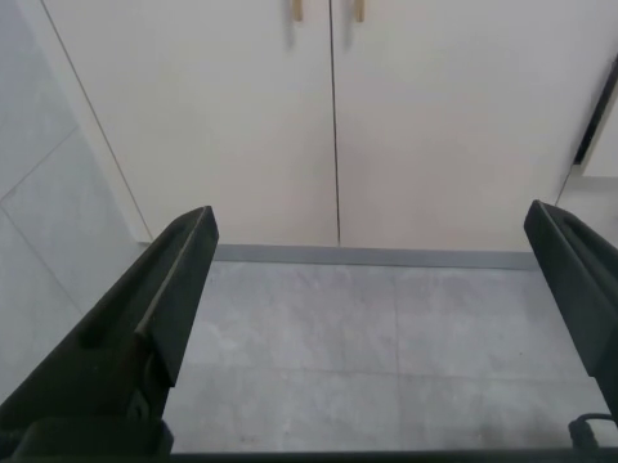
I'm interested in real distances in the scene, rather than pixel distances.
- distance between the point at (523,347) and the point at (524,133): 0.43m
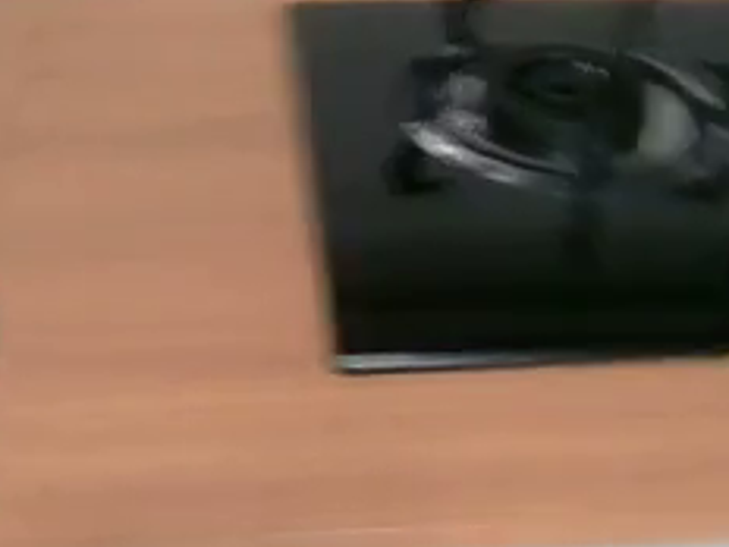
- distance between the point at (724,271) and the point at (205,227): 0.29m
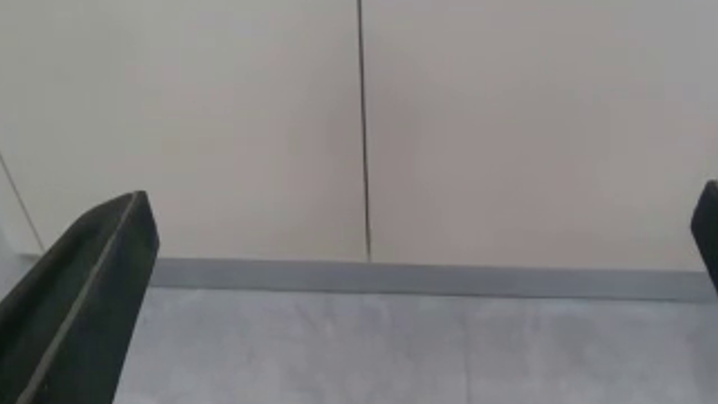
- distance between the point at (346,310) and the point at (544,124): 0.39m
